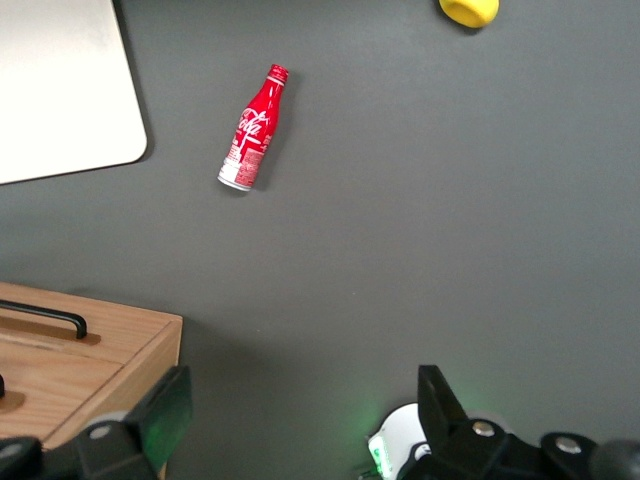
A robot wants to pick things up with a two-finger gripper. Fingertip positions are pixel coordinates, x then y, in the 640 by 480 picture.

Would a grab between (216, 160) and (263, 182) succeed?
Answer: No

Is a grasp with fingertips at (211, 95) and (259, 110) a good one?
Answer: No

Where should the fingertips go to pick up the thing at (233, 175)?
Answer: [[236, 118], [279, 137]]

